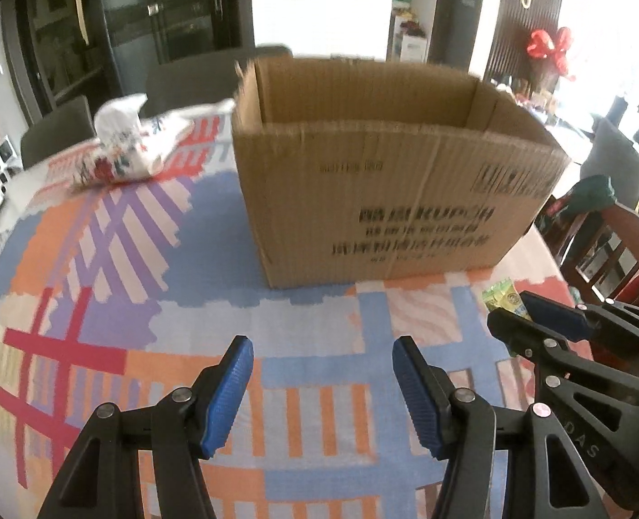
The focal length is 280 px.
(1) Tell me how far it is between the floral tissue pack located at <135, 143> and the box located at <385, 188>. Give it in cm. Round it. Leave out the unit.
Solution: 36
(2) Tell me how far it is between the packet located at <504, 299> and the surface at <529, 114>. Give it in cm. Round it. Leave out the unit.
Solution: 17
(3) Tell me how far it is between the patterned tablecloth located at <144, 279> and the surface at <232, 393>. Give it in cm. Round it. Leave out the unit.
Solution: 22
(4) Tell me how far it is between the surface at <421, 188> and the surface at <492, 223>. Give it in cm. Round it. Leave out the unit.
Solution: 8
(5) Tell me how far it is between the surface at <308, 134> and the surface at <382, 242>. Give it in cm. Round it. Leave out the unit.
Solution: 10
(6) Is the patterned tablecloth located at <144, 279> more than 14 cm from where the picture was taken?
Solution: yes
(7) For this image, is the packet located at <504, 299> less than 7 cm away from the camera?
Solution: no
